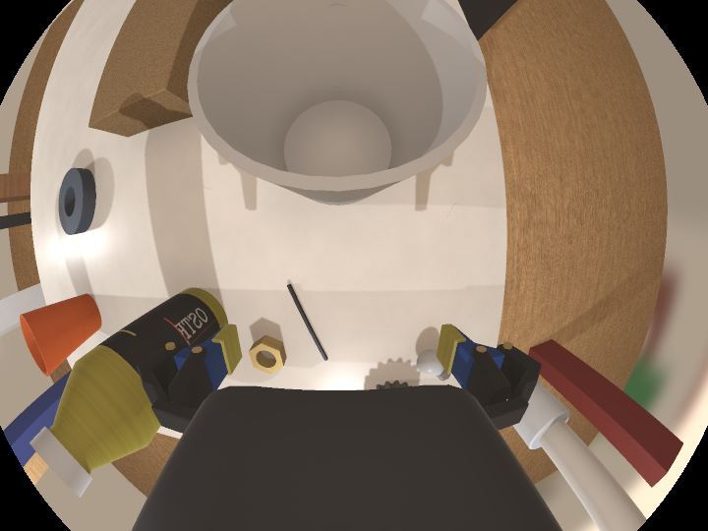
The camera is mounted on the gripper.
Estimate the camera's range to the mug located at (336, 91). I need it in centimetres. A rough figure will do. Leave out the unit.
13
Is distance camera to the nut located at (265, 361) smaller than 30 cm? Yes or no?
Yes
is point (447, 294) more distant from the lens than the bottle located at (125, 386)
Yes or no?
Yes
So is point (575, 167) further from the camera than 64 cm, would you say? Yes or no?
Yes
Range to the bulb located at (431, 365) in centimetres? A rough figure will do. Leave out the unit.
17
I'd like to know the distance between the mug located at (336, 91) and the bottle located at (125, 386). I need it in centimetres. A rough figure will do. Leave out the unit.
20
